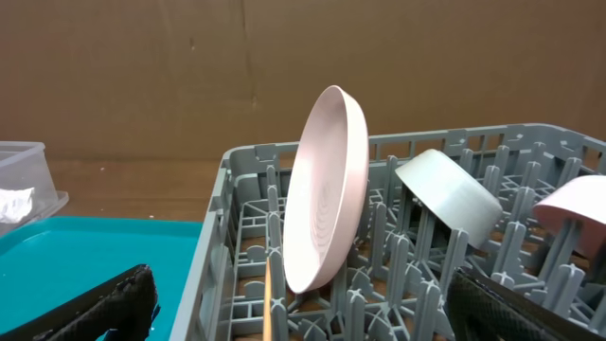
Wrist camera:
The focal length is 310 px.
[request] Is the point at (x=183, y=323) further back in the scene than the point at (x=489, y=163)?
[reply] no
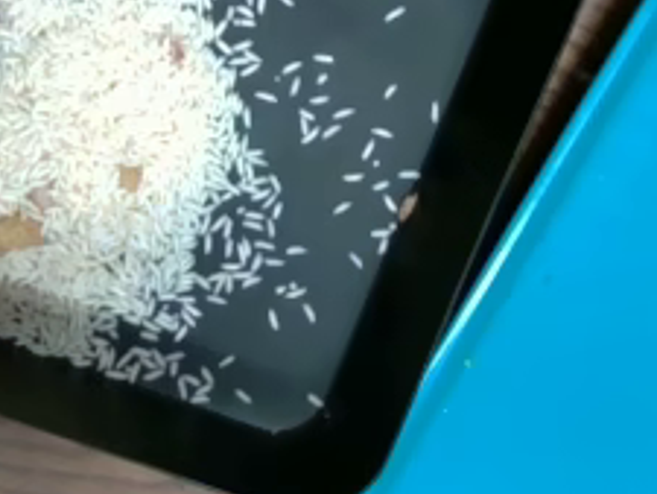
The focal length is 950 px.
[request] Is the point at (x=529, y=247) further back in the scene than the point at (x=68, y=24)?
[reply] yes
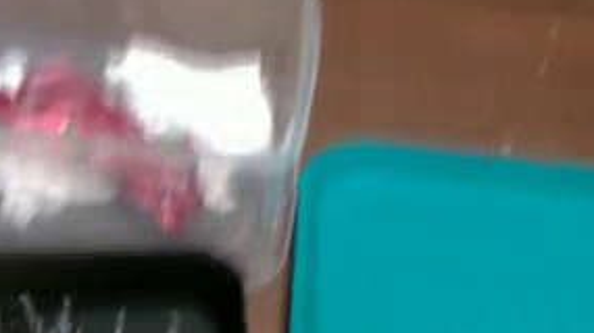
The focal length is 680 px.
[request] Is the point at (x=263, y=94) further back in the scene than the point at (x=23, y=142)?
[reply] yes
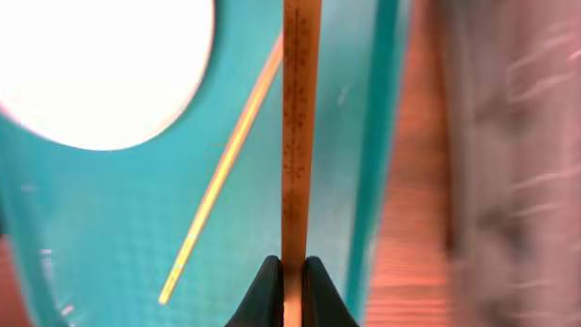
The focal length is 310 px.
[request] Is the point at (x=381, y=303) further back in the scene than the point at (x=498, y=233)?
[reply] yes
